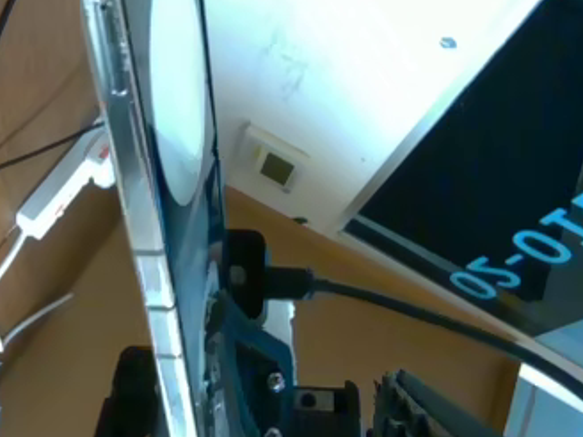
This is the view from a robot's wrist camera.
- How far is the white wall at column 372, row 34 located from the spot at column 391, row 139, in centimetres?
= 19.1
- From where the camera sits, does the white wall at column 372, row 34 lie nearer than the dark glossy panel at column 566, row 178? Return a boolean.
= True
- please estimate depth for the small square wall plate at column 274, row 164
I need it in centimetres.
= 106.8
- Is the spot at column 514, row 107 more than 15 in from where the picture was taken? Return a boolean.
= True
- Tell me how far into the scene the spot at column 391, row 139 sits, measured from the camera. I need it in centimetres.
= 89.2
